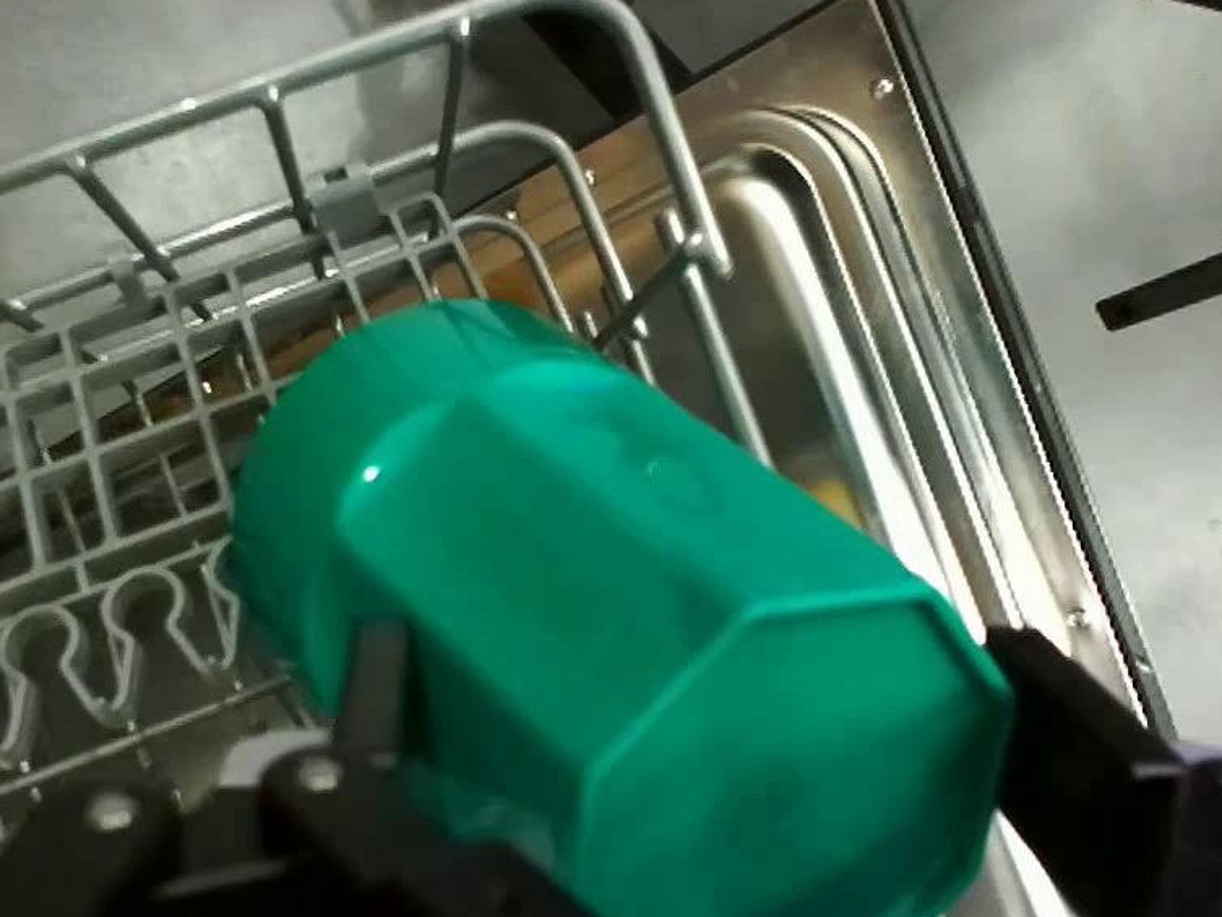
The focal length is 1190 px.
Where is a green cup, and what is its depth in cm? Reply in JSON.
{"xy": [721, 705], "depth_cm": 13.9}
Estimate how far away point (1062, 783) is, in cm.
14.0
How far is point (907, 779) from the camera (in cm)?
15.0
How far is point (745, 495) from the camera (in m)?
0.164
